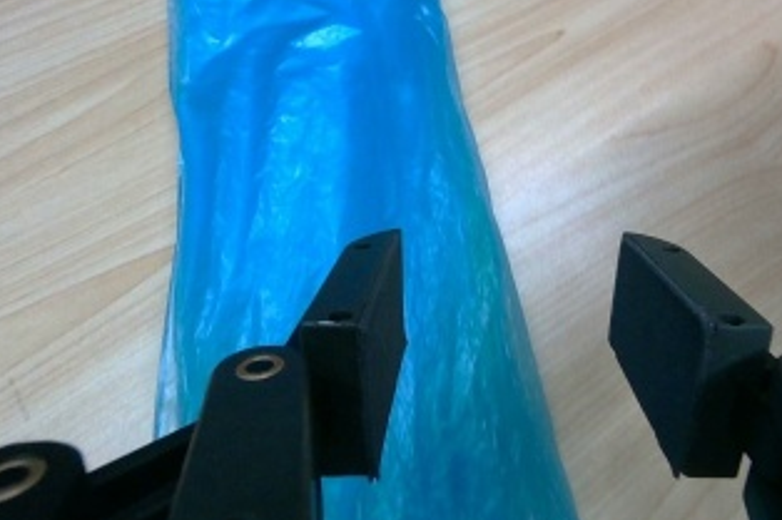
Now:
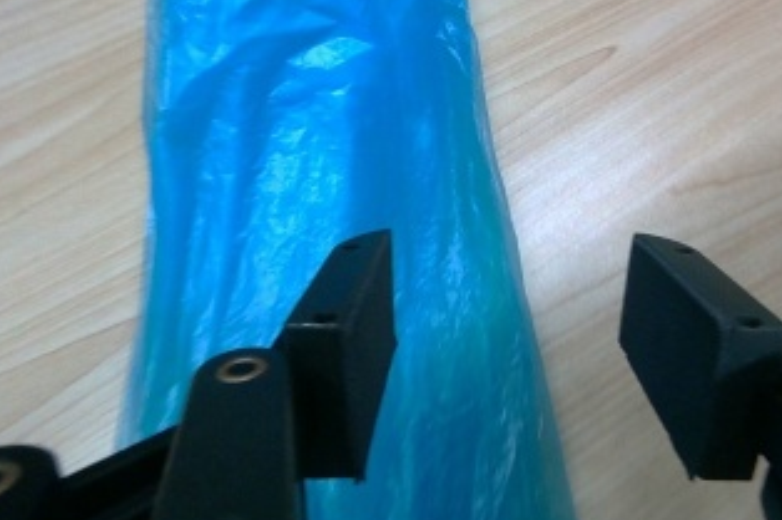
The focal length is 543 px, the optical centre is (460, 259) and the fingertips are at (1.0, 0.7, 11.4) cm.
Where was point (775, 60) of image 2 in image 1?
[694, 39]
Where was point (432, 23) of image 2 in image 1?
[409, 9]
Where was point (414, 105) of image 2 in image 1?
[398, 78]
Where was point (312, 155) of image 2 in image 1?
[313, 118]
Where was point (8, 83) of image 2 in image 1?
[48, 66]
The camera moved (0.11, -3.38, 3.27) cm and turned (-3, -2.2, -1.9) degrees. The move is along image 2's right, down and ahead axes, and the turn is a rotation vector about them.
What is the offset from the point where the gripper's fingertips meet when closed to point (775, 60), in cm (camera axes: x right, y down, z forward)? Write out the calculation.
In image 1: (694, 39)
Lens distortion: small
Corrected for the turn = (694, 39) rotated by (3, 2.2, 1.9) degrees = (733, 9)
Shift in y = 9 - 60 = -51 px
Pixels from centre = 9 - 259 = -250 px
Depth = (focal length · move down - pixels from centre · move ahead) / shift = (543 · (-3.38) - (-250) · 3.27) / (-51) = (-1835.34 - (-817.5)) / (-51) = -1017.84 / (-51) = 20.0 cm
Right of the camera = (x - centre x) · depth / focal length = (775 - 460) · 20.0 / 543 = 11.6 cm
Down from the camera = (y - centre y) · depth / focal length = (60 - 259) · 20.0 / 543 = -7.3 cm
Offset = (right, down, depth) - fingertips = (11.6, -7.3, 20.0) - (1.0, 0.7, 11.4) = (10.6, -8.0, 8.6) cm
Between the fingers? no
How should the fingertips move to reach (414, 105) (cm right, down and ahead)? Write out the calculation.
In image 1: (398, 78)
Lens distortion: small
Corrected for the turn = (398, 78) rotated by (3, 2.2, 1.9) degrees = (425, 45)
Shift in y = 45 - 105 = -60 px
Pixels from centre = 45 - 259 = -214 px
Depth = (focal length · move down - pixels from centre · move ahead) / shift = (543 · (-3.38) - (-214) · 3.27) / (-60) = (-1835.34 - (-699.78)) / (-60) = -1135.56 / (-60) = 18.9 cm
Right of the camera = (x - centre x) · depth / focal length = (414 - 460) · 18.9 / 543 = -1.6 cm
Down from the camera = (y - centre y) · depth / focal length = (105 - 259) · 18.9 / 543 = -5.4 cm
Offset = (right, down, depth) - fingertips = (-1.6, -5.4, 18.9) - (1.0, 0.7, 11.4) = (-2.6, -6.1, 7.5) cm
Between the fingers? no
